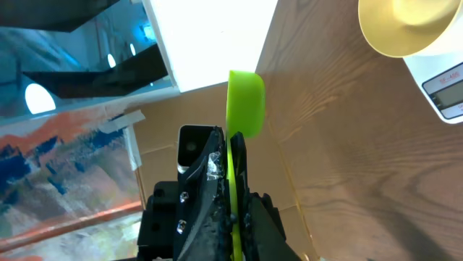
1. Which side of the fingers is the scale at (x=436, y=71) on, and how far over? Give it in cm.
For the scale at (x=436, y=71): 25.4 cm right.
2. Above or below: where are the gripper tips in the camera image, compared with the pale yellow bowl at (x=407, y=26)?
The gripper tips appear below the pale yellow bowl at (x=407, y=26) in the camera image.
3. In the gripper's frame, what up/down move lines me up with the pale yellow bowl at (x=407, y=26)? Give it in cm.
Move 6.8 cm up.
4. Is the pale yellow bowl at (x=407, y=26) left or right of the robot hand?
Going by the photo, right.
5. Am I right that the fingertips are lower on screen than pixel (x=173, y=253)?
No.
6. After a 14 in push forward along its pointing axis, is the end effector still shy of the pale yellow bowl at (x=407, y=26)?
no
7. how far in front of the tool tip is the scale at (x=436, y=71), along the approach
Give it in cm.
Close to 22.0 cm.
